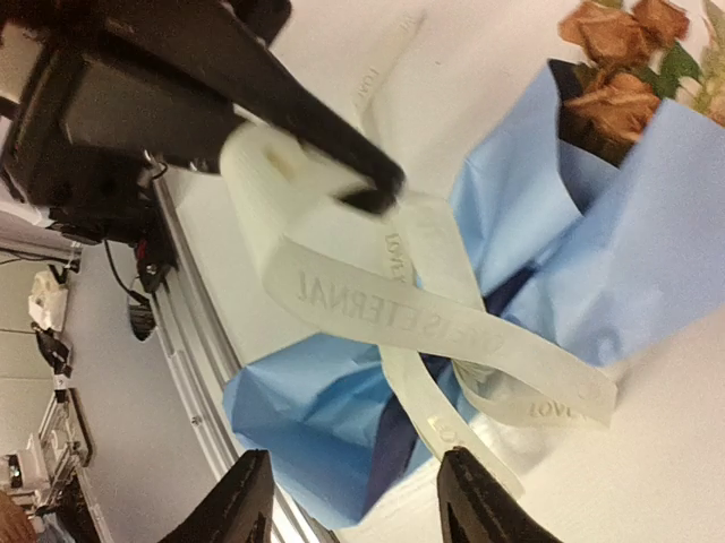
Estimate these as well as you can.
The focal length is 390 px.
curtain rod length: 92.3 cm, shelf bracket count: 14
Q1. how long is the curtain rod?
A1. the curtain rod is 92.3 cm long.

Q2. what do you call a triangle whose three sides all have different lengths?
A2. a scalene triangle

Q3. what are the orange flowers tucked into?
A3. they're tucked into the blue wrapping at the top right.

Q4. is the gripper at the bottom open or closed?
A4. it's open, with a wide gap between its two black fingers.

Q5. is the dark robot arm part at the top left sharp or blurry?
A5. it's blurry, especially along its edges.

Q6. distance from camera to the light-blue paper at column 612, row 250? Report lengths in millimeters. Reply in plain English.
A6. The light-blue paper at column 612, row 250 appears at a camera distance of 139 mm.

